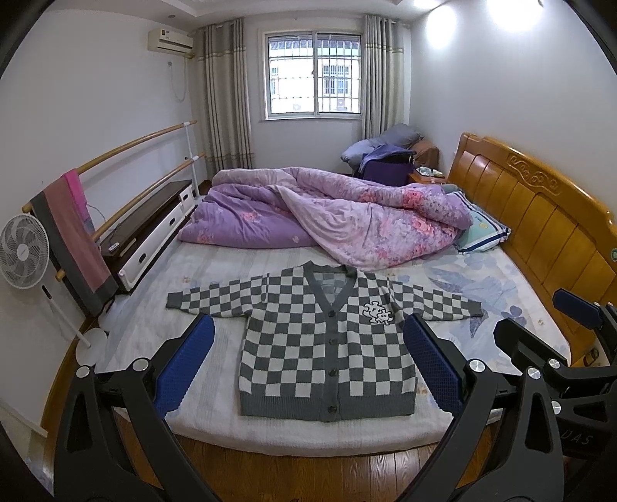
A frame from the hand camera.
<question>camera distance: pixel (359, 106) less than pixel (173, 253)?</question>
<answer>nope</answer>
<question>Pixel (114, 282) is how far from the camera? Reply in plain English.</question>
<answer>The estimated depth of pixel (114, 282) from the camera is 1.27 m.</answer>
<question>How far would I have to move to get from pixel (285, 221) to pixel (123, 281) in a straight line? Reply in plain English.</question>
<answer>Pixel (123, 281) lies at a distance from pixel (285, 221) of about 1.35 m.</answer>
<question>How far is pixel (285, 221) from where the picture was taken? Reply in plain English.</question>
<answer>The estimated depth of pixel (285, 221) from the camera is 1.24 m.</answer>
